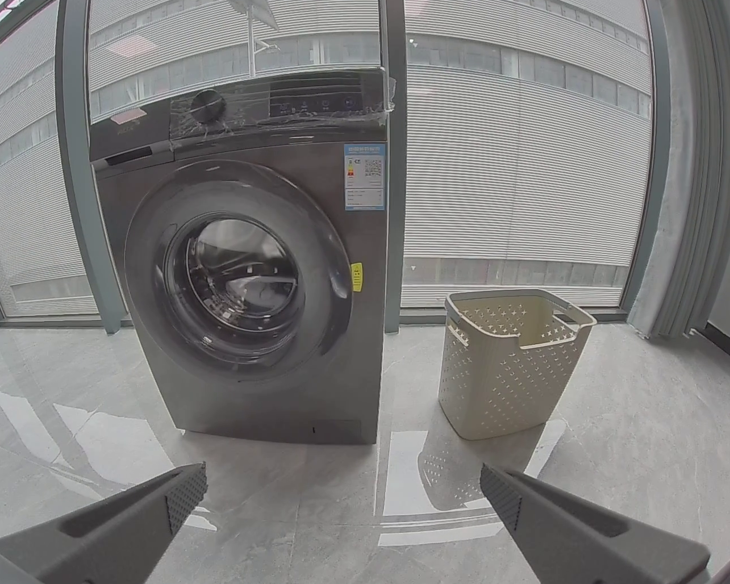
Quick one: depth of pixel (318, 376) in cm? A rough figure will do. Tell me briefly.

It's 64 cm away.

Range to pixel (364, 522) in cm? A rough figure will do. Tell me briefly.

Close to 53 cm.

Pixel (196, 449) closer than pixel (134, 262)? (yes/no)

No

